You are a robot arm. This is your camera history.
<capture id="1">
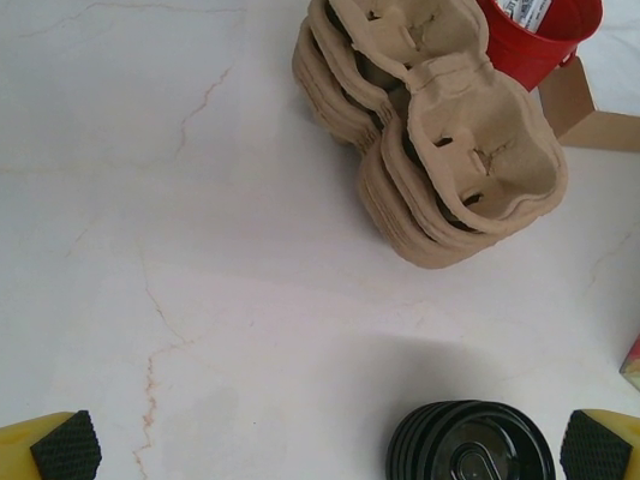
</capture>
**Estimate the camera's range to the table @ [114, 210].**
It's roughly 0.348 m from the lens.

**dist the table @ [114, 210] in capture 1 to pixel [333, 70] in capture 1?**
Approximately 0.187 m.

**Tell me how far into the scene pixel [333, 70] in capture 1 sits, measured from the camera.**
It's about 0.319 m away.

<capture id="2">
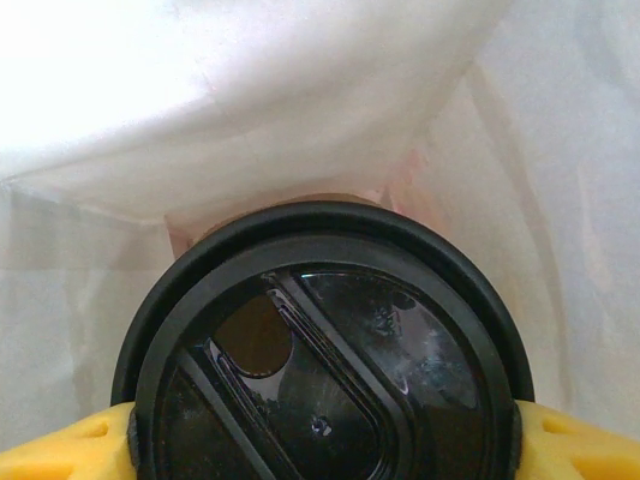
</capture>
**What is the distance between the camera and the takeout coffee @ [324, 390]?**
Roughly 0.080 m from the viewpoint.

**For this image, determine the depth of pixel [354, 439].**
Roughly 0.079 m.

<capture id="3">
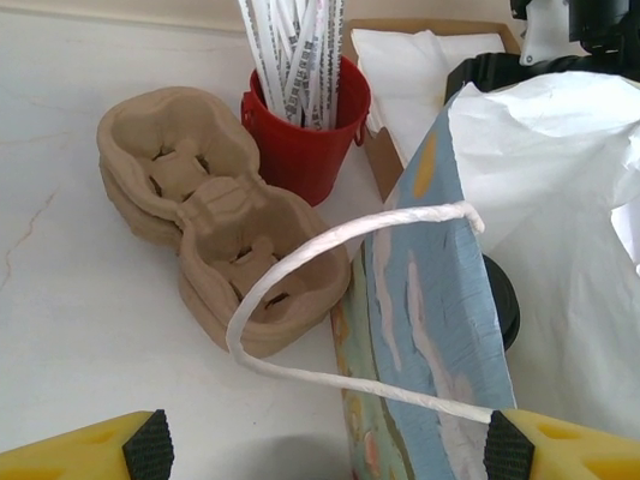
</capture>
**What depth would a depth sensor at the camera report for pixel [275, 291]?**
0.356 m.

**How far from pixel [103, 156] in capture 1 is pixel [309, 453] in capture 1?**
Around 0.265 m.

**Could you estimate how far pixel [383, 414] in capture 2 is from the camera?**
Somewhere near 0.079 m.

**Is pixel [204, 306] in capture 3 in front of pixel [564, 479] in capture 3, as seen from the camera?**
no

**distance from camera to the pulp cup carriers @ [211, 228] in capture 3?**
The depth is 0.332 m.

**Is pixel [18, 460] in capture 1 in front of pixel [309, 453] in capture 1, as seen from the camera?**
yes

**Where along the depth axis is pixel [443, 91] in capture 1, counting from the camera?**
Roughly 0.302 m.

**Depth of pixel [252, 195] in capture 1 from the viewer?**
Somewhere near 0.374 m.

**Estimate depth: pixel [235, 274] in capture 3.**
0.357 m or so.

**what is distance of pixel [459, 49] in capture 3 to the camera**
I'd say 0.563 m.

